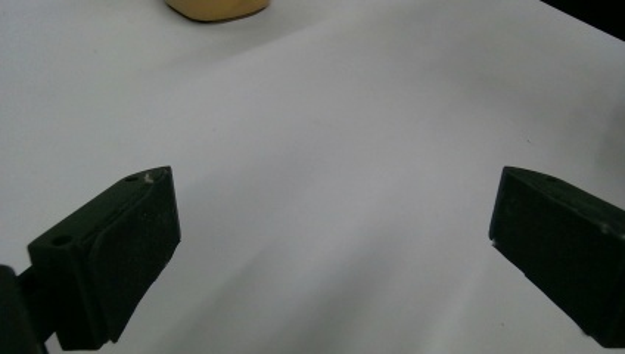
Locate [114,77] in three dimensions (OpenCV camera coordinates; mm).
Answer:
(-107, -54, 171)

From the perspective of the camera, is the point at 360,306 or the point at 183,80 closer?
the point at 360,306

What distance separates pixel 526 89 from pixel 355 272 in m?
0.231

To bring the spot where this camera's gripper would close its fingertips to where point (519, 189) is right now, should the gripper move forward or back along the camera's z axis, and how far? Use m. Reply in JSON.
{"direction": "back", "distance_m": 0.039}

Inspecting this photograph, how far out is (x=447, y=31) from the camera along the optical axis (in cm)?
28.9

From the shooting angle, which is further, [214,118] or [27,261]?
[214,118]

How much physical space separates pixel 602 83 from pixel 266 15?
0.316 meters

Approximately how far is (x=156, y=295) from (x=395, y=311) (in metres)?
0.093

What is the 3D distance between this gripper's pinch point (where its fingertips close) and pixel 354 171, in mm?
60

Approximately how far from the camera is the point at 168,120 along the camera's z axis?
0.536 ft

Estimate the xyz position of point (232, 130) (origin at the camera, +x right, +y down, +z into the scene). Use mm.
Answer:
(-42, -25, 168)

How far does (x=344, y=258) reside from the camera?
0.462 ft

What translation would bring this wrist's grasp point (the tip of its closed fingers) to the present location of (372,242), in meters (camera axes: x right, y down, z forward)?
(0.018, 0.028, 0.037)

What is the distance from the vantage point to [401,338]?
0.126 m

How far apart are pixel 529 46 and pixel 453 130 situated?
186mm

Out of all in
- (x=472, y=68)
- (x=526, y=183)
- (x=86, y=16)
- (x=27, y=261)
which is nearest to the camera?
(x=526, y=183)

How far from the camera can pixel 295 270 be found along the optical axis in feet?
0.435

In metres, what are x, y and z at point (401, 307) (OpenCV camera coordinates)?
(0.037, 0.055, 0.134)

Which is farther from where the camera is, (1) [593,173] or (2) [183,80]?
(1) [593,173]

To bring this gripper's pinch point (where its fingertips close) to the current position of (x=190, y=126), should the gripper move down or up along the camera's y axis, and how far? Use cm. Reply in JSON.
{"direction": "up", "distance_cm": 2.8}

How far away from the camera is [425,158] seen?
188mm

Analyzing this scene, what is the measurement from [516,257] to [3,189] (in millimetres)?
178

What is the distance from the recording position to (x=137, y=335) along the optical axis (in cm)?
10.8

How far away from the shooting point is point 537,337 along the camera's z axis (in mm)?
139

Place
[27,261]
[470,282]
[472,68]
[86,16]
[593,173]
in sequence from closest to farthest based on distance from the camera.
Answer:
[27,261], [470,282], [86,16], [593,173], [472,68]

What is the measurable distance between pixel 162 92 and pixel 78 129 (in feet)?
0.145

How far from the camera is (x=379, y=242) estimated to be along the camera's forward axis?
14.9 centimetres
